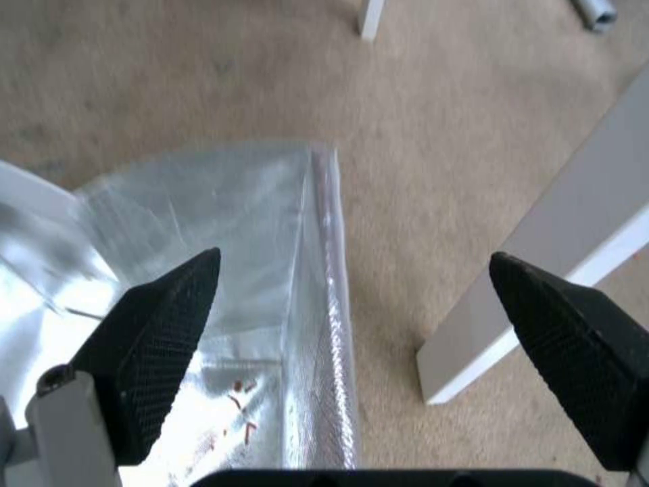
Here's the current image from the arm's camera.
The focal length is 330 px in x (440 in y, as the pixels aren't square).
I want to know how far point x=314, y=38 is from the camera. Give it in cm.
63.7 centimetres.
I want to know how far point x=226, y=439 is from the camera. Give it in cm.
35.2 centimetres.
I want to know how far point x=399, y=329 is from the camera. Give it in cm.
42.0 centimetres.
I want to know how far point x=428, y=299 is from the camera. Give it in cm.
44.4 centimetres.
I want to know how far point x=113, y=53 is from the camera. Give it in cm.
54.3 centimetres.
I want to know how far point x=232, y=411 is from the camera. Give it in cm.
36.2 centimetres.
